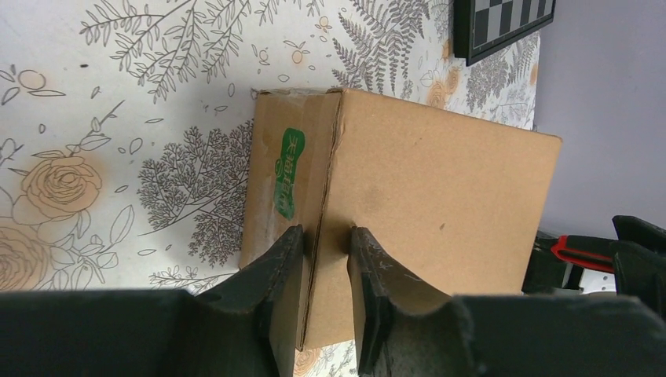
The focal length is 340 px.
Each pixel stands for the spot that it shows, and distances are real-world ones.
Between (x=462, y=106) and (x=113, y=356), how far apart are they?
1.468 ft

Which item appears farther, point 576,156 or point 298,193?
point 576,156

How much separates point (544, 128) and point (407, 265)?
0.68 metres

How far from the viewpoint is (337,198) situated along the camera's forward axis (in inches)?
5.53

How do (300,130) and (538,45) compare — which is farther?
(538,45)

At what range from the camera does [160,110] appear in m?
0.17

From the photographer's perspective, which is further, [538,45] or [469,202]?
[538,45]

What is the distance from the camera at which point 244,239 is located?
8.59 inches

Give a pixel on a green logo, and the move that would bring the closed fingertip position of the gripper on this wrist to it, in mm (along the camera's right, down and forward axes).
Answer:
(287, 173), offset (-22, -28, 20)

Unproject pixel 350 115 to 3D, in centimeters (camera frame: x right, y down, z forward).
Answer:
(0.6, -3.1, 13.4)

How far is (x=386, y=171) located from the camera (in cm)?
15.0

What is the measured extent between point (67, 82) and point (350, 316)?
0.16 metres

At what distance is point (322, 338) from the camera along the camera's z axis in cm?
15.5

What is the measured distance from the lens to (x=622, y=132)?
2.017 ft

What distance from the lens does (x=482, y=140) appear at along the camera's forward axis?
0.18 m

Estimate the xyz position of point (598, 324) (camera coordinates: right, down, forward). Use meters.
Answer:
(0.026, 0.013, 0.032)

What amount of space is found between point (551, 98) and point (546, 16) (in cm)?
18.9

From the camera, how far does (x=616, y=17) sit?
0.53 m
